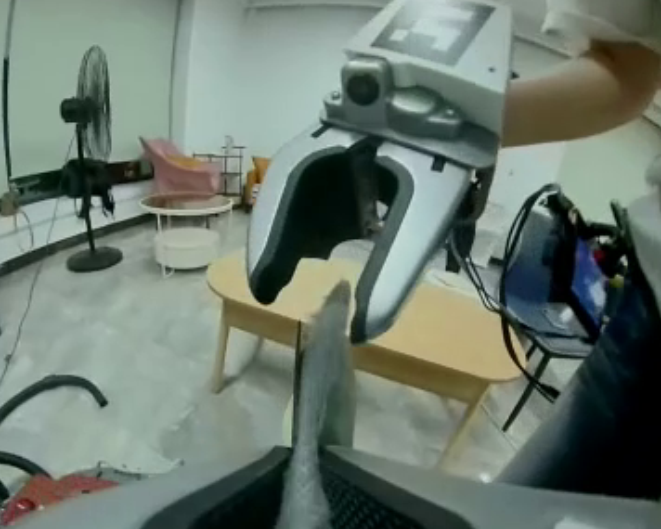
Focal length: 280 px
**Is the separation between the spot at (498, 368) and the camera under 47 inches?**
yes

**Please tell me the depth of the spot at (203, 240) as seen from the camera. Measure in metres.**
about 1.797 metres

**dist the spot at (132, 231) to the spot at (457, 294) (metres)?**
about 2.722 metres

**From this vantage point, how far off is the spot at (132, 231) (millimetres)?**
about 2308 millimetres

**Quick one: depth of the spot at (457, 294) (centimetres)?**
about 107.4 centimetres

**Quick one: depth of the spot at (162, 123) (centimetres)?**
about 263.4 centimetres

